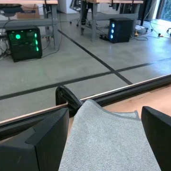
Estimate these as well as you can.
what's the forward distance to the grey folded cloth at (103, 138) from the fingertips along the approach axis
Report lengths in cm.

11.0 cm

